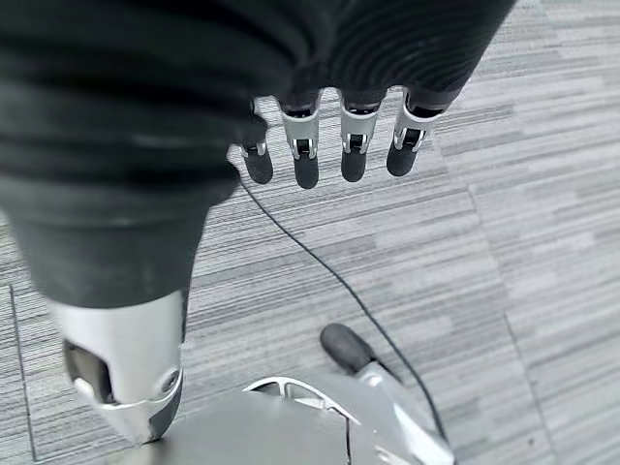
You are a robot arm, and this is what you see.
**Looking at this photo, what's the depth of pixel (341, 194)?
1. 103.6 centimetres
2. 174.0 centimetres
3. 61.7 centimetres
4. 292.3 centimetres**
3

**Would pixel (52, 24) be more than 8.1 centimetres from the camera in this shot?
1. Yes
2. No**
2

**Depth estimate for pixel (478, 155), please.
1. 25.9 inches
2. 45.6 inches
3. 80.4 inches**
1

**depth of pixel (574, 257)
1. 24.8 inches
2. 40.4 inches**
1

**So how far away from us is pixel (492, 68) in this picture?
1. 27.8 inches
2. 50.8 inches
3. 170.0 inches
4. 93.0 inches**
1

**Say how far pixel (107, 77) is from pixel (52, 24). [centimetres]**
0.7 centimetres

